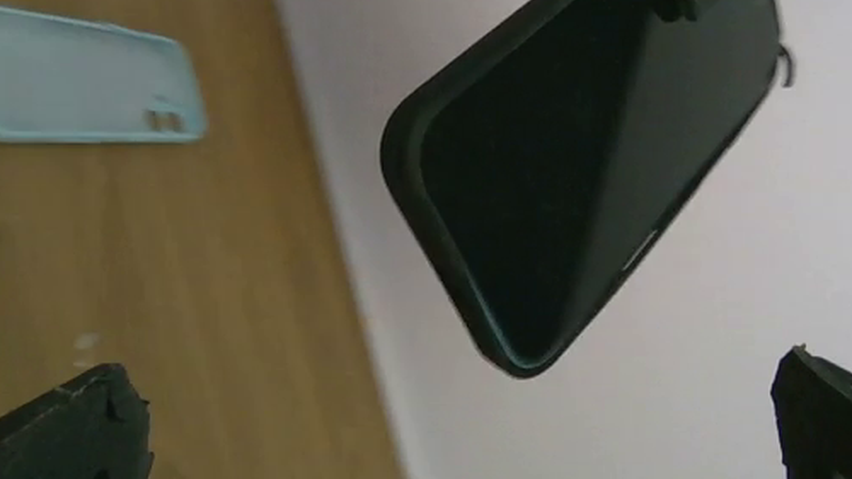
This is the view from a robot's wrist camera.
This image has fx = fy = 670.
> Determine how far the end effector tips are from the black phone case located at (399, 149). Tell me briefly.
Straight-line range from the fingertips to the black phone case located at (399, 149): 51 millimeters.
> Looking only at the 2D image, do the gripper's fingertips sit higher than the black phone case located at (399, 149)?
No.
